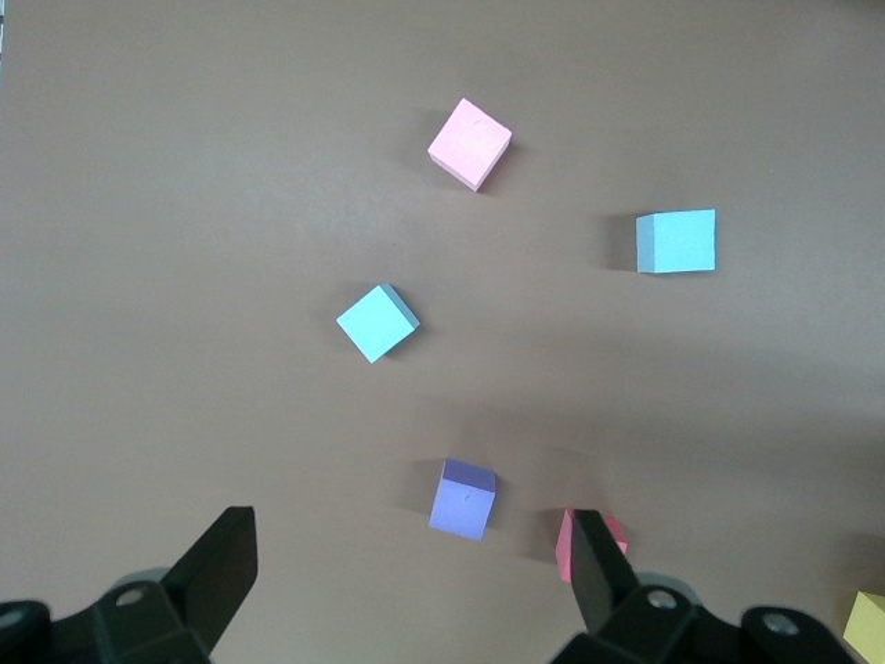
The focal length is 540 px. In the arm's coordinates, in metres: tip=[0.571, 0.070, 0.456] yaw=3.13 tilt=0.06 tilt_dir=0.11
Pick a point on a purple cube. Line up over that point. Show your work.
Purple cube: at (465, 491)
Spot straight below the gripper: (463, 353)
Gap right in the image: about 0.002 m
Gap up in the image: about -0.146 m
Image right, in the arm's axes = (cos(yaw), sin(yaw)) = (cos(3.13), sin(3.13)) = (-1.000, 0.012)
Image up, in the arm's axes = (-sin(yaw), cos(yaw)) = (-0.012, -1.000)
Move = gap right * image right + gap up * image up = 0.002 * (-1.000, 0.012) + (-0.146) * (-0.012, -1.000) = (0.000, 0.146) m
Target = tip + move = (0.571, 0.070) + (0.000, 0.146) = (0.571, 0.216) m
Length of the move = sqrt(0.000^2 + 0.146^2) = 0.146 m
Already lined up (within 0.02 m)? 0.146 >= 0.02, so no
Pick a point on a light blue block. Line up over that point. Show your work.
Light blue block: at (379, 321)
Spot straight below the gripper: (463, 353)
Gap right in the image: about -0.085 m
Gap up in the image: about 0.042 m
Image right, in the arm's axes = (cos(yaw), sin(yaw)) = (cos(3.13), sin(3.13)) = (-1.000, 0.012)
Image up, in the arm's axes = (-sin(yaw), cos(yaw)) = (-0.012, -1.000)
Move = gap right * image right + gap up * image up = -0.085 * (-1.000, 0.012) + 0.042 * (-0.012, -1.000) = (0.084, -0.043) m
Target = tip + move = (0.571, 0.070) + (0.084, -0.043) = (0.655, 0.027) m
Length of the move = sqrt(0.084^2 + (-0.043)^2) = 0.094 m
Already lined up (within 0.02 m)? 0.094 >= 0.02, so no
